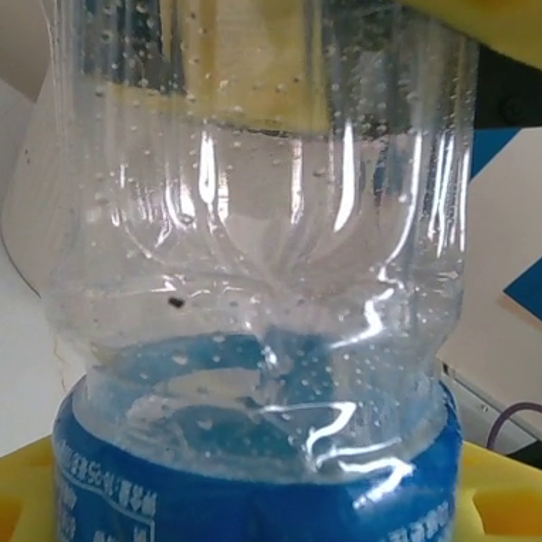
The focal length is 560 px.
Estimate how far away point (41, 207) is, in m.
0.404
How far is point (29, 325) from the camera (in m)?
0.405
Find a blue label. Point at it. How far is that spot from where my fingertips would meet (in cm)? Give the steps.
Where the fingertips would meet: pixel (252, 462), depth ≈ 9.4 cm
Blue label: pixel (146, 528), depth ≈ 5.0 cm
Ahead = object depth - fingertip depth = 5.0 - 9.4 = -4.4 cm
Right of the fingertips ≈ -1.0 cm
Down from the fingertips ≈ -1.0 cm
Straight-line distance = √(ahead² + right² + down²) = √((-4.4)² + (-1.0)² + (-1.0)²) = 4.6 cm
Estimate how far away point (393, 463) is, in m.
0.055
